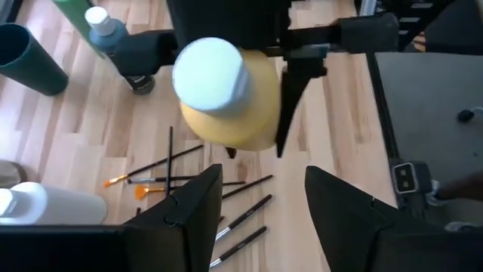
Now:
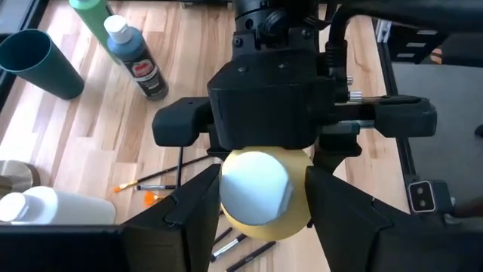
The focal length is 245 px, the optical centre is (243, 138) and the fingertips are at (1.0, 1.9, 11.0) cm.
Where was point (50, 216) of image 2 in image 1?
[39, 213]
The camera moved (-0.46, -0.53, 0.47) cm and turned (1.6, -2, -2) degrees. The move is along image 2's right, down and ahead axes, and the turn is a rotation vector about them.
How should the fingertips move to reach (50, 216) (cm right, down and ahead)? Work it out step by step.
Match in image 1: (39, 213)
Lens distortion: small
Corrected for the turn = (39, 213) rotated by (-1.6, 2, 2) degrees = (49, 211)
Disparity in y = 211 - 216 = -5 px, too small to triangulate
Estimated depth ~ 25.8 cm
Right of the camera ~ -20.5 cm
Down from the camera ~ 8.4 cm
From the fingertips = (right, down, depth) - fingertips = (-20.5, 8.4, 25.8) - (1.0, 1.9, 11.0) = (-21.5, 6.5, 14.8) cm
Between the fingers? no
